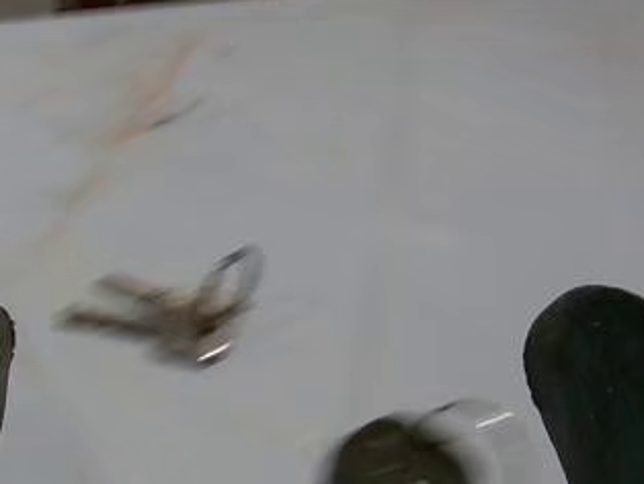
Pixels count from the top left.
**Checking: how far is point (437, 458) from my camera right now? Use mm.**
212 mm

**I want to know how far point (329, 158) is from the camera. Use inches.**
13.5 in

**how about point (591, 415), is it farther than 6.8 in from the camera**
No

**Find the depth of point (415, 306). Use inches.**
10.9 in

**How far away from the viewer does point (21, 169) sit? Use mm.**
299 mm

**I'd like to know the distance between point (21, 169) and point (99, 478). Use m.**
0.143 m

